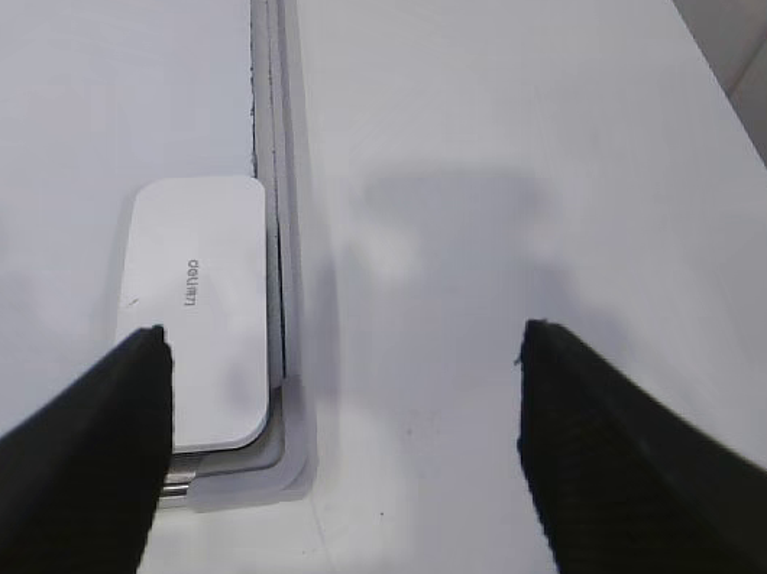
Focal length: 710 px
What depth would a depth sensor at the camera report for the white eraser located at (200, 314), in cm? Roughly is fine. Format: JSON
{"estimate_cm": 29}
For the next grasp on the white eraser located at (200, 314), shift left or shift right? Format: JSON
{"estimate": "left"}
